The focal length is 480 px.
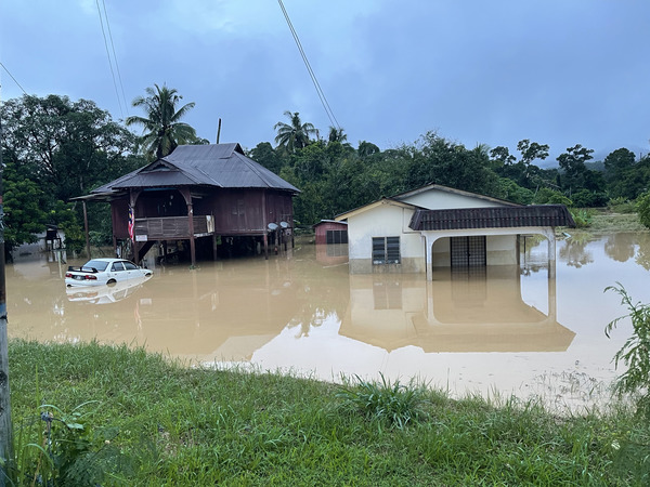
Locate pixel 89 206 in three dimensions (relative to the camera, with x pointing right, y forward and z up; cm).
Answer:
(-1774, 3594, 281)

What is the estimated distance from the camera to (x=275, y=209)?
1117 inches

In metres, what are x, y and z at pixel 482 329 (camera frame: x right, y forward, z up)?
(3.62, 10.95, -1.98)

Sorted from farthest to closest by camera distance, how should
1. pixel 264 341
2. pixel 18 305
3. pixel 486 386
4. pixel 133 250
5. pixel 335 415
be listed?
1. pixel 133 250
2. pixel 18 305
3. pixel 264 341
4. pixel 486 386
5. pixel 335 415

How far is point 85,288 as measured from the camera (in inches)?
719

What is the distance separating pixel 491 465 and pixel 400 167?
1257 inches

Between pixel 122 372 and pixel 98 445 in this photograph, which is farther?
pixel 122 372

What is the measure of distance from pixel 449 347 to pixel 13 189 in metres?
27.2

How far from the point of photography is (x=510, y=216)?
17.5 meters

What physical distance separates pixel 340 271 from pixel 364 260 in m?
1.72

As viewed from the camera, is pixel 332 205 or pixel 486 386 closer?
pixel 486 386

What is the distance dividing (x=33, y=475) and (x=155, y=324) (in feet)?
33.2

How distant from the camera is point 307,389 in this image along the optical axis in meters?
5.83

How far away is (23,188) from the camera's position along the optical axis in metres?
27.7

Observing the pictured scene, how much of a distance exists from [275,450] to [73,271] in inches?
670

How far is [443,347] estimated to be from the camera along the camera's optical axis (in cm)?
955

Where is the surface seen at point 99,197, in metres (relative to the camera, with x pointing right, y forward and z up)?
(-12.00, 25.36, 2.45)

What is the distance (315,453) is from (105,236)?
3534 cm

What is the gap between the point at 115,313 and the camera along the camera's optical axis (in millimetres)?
13836

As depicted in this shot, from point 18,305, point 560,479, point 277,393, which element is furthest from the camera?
point 18,305

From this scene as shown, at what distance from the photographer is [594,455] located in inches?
152

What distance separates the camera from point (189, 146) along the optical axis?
97.5 feet

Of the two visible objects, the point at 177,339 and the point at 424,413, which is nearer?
the point at 424,413
